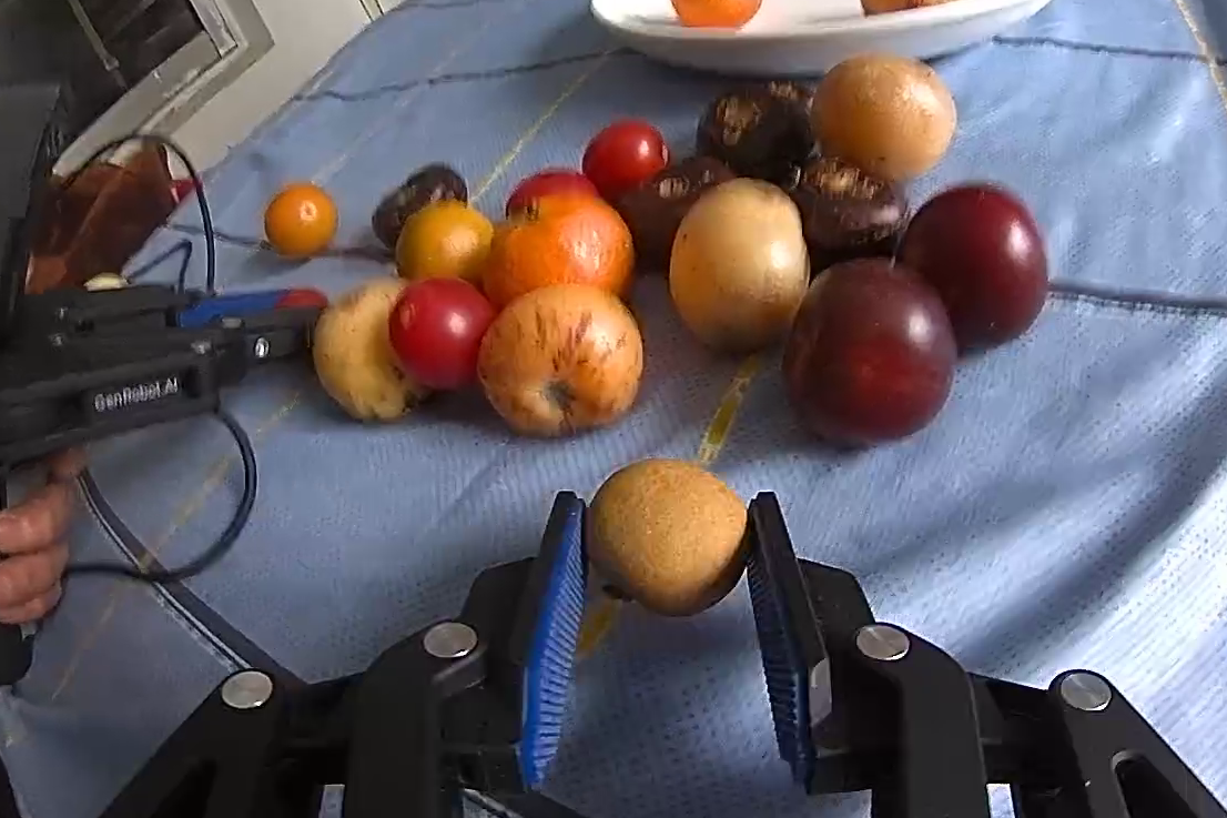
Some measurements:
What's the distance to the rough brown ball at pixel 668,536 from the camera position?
~10.4 centimeters

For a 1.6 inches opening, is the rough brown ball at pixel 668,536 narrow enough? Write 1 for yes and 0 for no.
1

